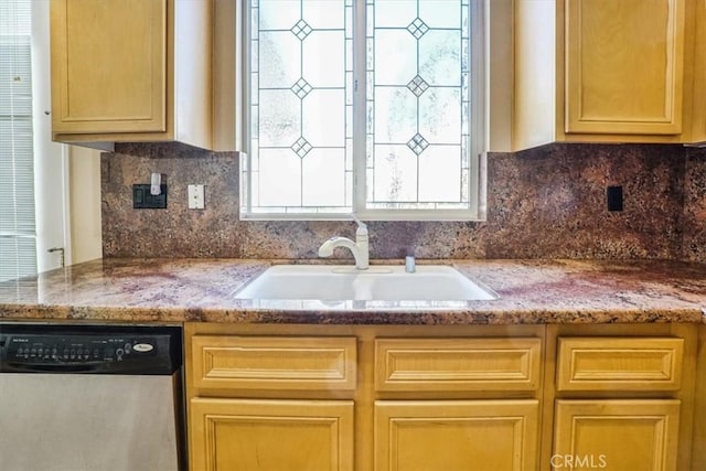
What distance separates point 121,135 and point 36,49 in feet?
2.32

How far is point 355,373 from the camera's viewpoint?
44.0 inches

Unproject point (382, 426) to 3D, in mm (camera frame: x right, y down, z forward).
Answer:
(78, 508, 1124)

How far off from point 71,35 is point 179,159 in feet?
1.84

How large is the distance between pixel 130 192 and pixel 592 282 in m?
1.85

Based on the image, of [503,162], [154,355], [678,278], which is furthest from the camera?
[503,162]

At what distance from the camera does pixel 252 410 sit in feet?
3.67

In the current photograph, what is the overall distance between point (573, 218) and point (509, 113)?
0.53m

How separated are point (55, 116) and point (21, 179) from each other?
510 mm

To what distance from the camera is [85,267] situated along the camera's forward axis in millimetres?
1655

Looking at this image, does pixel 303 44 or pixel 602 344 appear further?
pixel 303 44

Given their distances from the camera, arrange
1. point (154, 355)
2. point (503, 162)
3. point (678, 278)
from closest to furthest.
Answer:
point (154, 355) → point (678, 278) → point (503, 162)

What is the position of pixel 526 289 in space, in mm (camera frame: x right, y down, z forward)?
(531, 165, 1290)

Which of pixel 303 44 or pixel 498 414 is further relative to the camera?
pixel 303 44

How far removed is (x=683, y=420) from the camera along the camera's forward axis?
3.67ft

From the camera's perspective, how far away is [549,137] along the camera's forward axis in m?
1.47

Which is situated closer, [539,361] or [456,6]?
[539,361]

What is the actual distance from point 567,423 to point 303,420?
2.29 feet

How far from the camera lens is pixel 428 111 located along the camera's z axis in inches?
74.3

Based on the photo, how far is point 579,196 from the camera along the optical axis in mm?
1820

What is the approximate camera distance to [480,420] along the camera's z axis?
112cm

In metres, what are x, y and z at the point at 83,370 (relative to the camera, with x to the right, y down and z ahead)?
(-0.70, 0.35, 1.10)

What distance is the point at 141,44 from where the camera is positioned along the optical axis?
1442 mm
